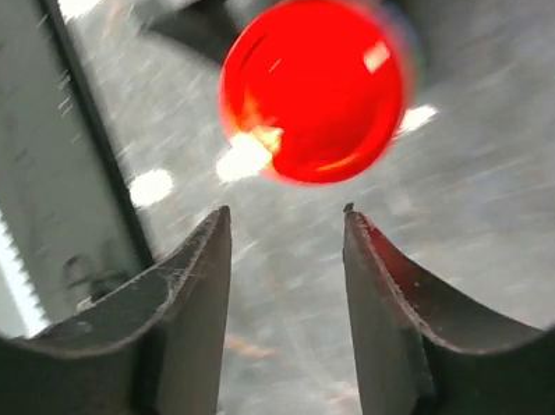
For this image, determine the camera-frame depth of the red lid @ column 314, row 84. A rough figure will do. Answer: 18 centimeters.
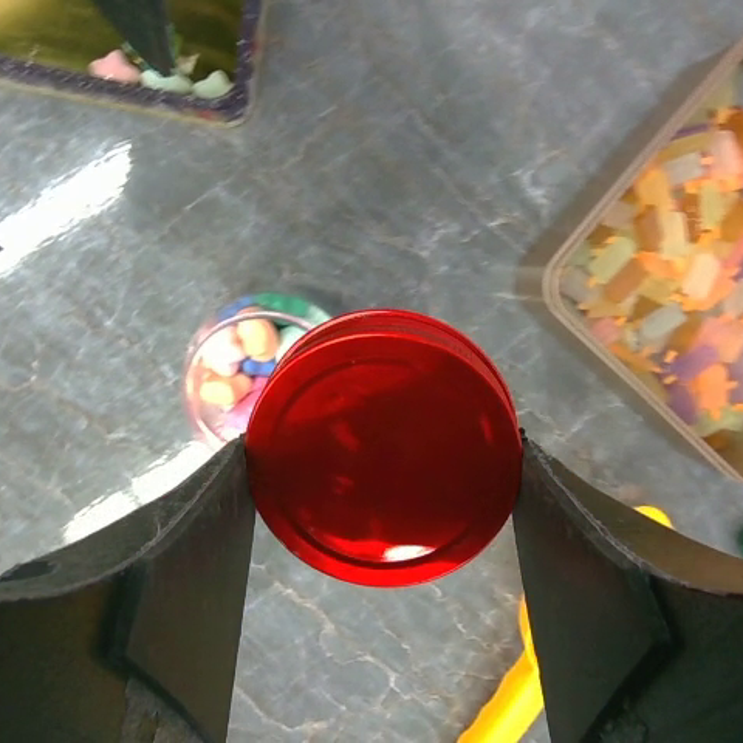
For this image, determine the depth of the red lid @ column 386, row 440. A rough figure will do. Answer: 13 centimeters.
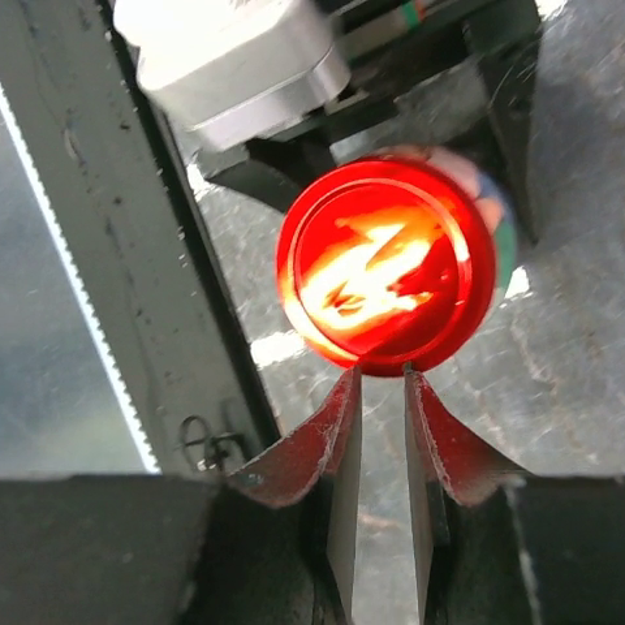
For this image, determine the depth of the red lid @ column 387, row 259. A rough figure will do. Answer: 14 centimeters.
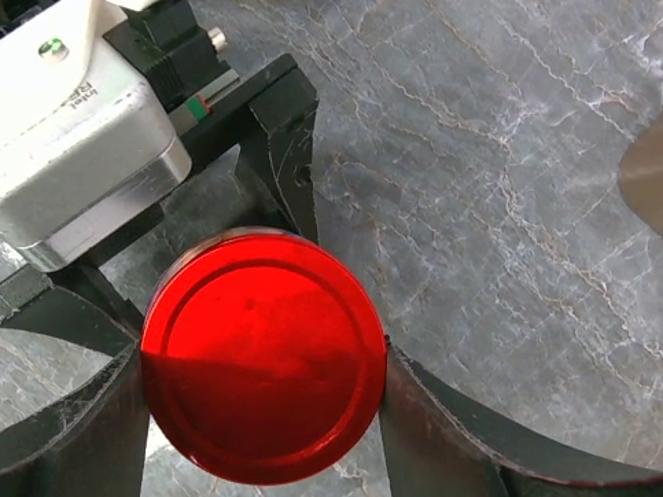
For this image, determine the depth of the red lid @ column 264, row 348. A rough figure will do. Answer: 13 centimeters.
